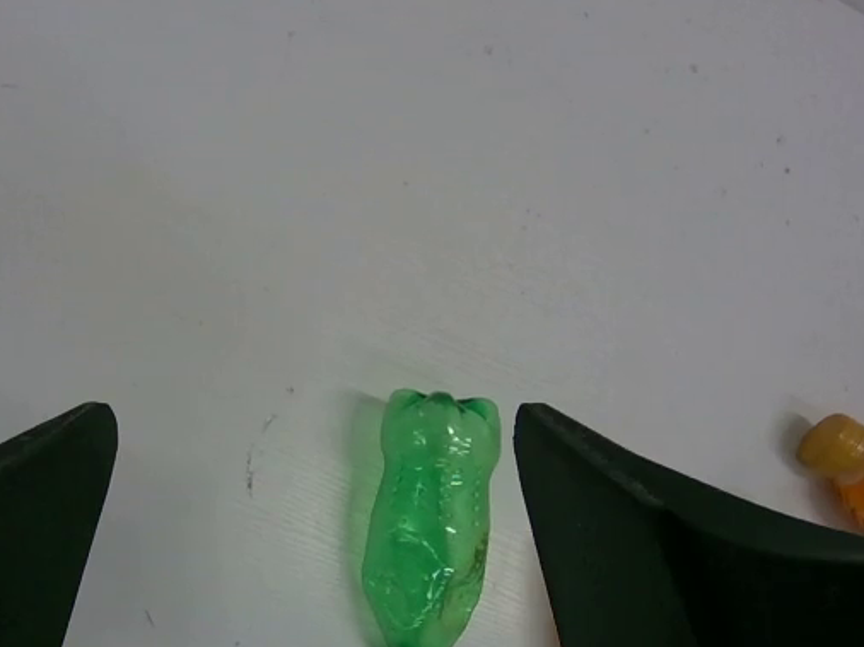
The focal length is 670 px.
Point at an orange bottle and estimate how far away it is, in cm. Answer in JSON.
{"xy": [840, 449], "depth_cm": 41.4}
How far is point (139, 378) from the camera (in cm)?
34.1
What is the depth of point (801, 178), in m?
0.482
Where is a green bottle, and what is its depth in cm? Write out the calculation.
Pixel: (424, 565)
Edge pixels: (367, 546), (486, 561)
Apparent size = sqrt((486 - 367)**2 + (561 - 546)**2) = 120 px
True size ~ 5.8 cm
Distance = focal length * true size / apparent size = 670 * 5.8 / 120 = 32.4 cm
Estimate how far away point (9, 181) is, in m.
0.348
